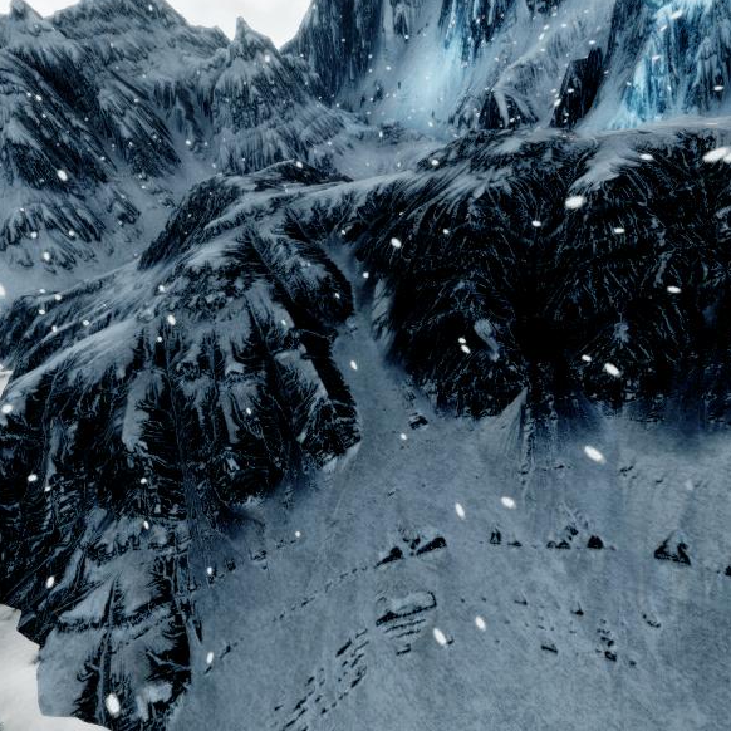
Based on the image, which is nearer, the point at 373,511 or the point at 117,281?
the point at 373,511

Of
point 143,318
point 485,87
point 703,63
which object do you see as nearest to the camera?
point 143,318

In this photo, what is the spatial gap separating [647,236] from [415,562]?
3.53 m

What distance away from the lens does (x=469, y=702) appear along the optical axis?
244 centimetres

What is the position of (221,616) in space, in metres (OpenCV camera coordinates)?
(-1.16, 2.03, 3.27)

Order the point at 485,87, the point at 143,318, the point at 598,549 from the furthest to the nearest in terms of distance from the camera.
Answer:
1. the point at 485,87
2. the point at 143,318
3. the point at 598,549

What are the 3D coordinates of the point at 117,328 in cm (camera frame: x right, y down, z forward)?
(-383, -57, 632)

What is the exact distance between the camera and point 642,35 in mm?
9738

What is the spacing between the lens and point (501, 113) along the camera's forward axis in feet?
45.7

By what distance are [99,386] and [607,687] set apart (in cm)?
577

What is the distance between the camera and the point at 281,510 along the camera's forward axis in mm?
3792

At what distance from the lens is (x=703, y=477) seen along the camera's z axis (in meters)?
2.78

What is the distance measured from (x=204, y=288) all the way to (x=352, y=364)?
2.74m

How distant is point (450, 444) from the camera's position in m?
3.76

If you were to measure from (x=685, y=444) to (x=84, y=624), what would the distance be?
5.05 meters

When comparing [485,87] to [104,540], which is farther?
[485,87]

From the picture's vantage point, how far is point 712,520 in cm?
261

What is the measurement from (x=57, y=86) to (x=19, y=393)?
16.8 m

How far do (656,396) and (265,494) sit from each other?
358 cm

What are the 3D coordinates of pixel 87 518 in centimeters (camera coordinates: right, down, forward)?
(-291, 160, 427)

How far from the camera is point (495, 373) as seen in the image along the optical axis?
3872 mm

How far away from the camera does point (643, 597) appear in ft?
8.28

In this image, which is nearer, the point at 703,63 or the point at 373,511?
the point at 373,511
